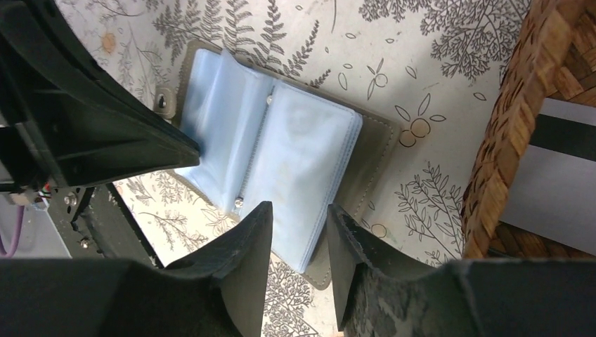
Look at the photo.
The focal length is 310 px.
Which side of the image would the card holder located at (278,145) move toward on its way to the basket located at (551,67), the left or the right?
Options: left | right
right
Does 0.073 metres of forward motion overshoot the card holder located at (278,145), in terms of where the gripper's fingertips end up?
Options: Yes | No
Yes
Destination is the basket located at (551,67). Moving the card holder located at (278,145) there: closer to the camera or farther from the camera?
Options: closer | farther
closer
